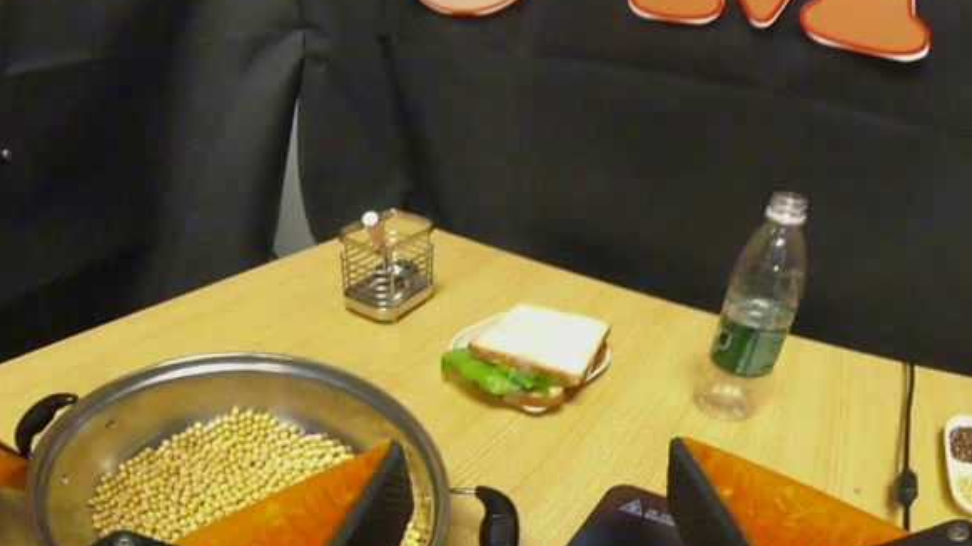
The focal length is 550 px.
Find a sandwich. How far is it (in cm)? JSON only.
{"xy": [528, 358], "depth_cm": 45.9}
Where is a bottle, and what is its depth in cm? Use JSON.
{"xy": [767, 283], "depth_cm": 37.0}
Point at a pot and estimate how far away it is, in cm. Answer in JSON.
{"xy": [172, 394], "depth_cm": 32.7}
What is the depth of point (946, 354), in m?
0.525
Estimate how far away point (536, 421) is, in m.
0.434
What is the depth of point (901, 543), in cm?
6.4
